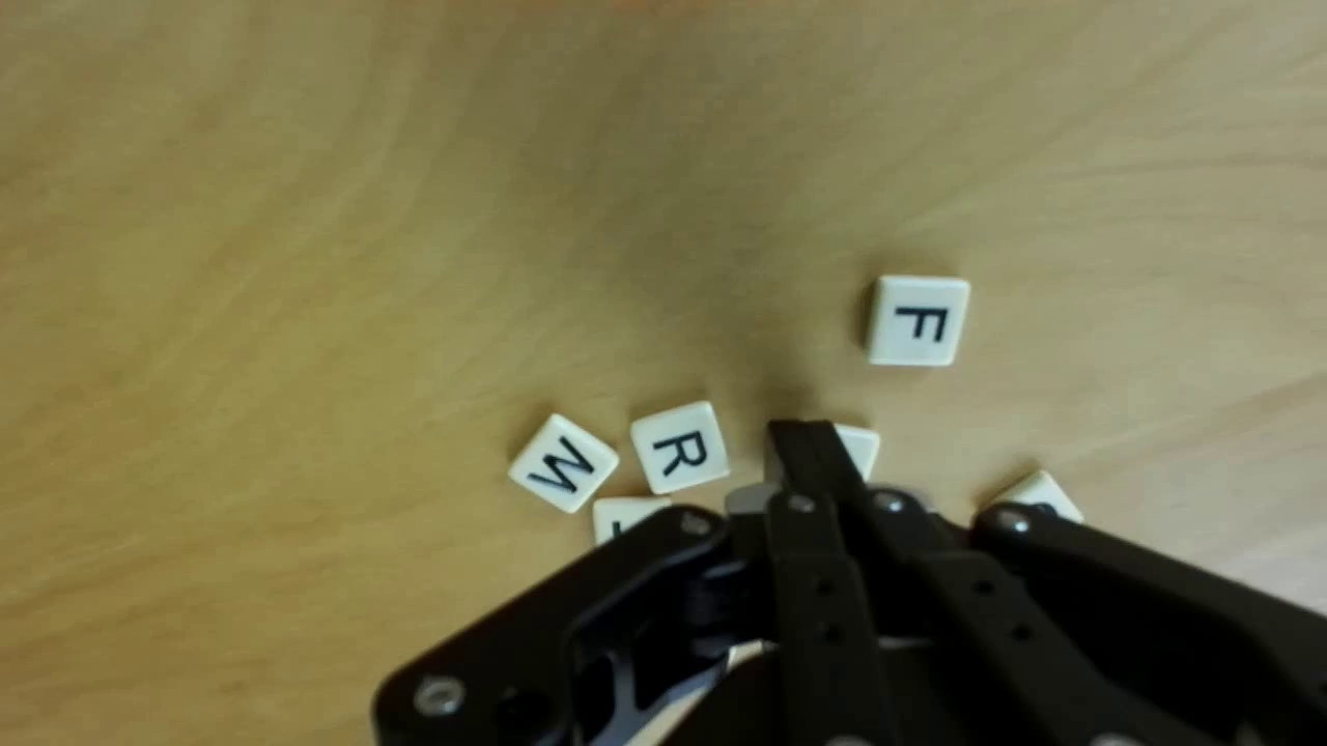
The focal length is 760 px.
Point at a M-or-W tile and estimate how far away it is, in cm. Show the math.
Location: (563, 462)
Opposite edges: (529, 441), (598, 488)
Span in the image = sqrt((598 - 529)^2 + (488 - 441)^2) = 83 px
Actual span ≈ 1.9 cm
Distance from the camera = focal length * actual span / span in the image = 760 * 1.9 / 83 = 17.4 cm
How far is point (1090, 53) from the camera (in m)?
0.139
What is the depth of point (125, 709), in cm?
20.1
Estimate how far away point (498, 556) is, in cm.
18.4
